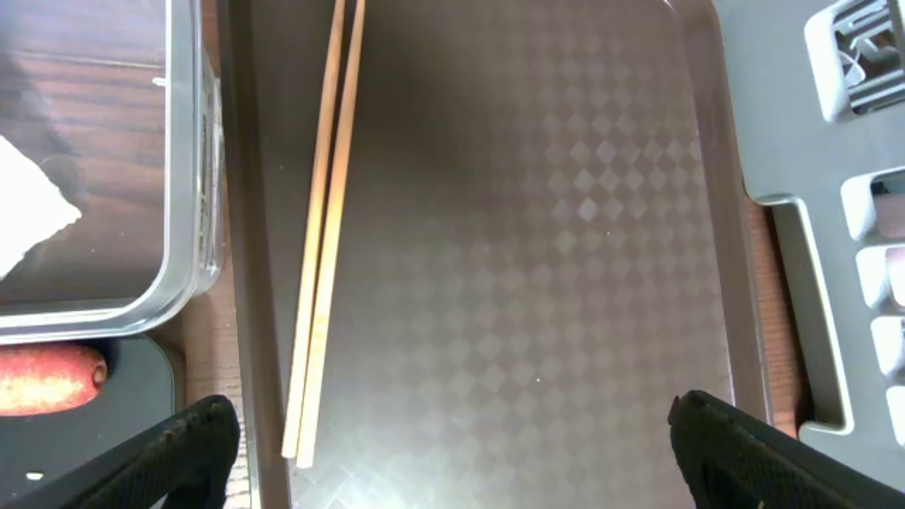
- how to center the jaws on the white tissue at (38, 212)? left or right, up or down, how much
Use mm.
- The move is 175 mm left and 4 mm up.
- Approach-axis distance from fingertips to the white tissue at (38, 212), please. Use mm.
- 109 mm along the approach axis.
